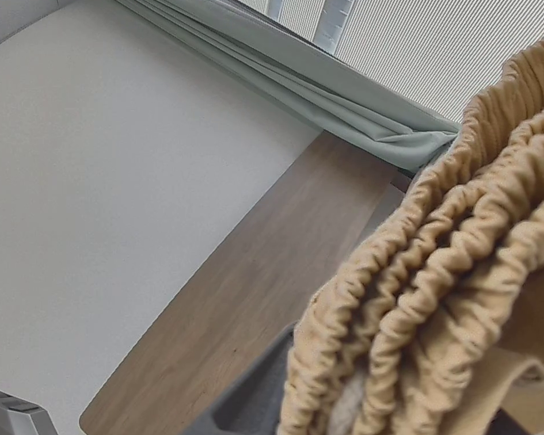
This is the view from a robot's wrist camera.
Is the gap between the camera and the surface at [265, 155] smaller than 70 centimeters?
no
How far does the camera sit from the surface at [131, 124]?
It's about 127.9 centimeters away.
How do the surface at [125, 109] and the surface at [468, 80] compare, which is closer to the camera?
The surface at [468, 80] is nearer.
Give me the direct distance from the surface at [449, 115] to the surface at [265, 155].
Roughly 78.1 centimeters in a straight line.
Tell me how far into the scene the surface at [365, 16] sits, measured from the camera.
Roughly 91.2 centimeters.
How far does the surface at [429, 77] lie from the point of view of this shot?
Approximately 91.3 centimeters.
